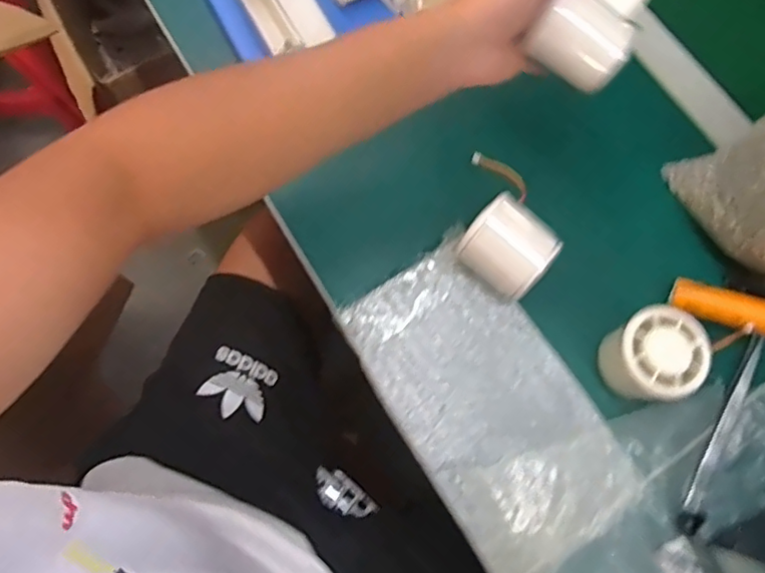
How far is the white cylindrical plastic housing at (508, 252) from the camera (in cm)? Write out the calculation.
Edges: (474, 218), (541, 277)
Real size parallel to the image plane: about 6.7 cm
Size in the image = sqrt((541 - 474)^2 + (277 - 218)^2) = 89 px
Focal length: about 590 px
Distance = focal length * real size / size in the image = 590 * 6.7 / 89 = 44.4 cm
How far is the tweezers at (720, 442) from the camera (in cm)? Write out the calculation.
Edges: (754, 332), (686, 536)
Real size parallel to the image plane: about 15.5 cm
Size in the image = sqrt((754 - 686)^2 + (536 - 332)^2) = 215 px
Distance = focal length * real size / size in the image = 590 * 15.5 / 215 = 42.5 cm
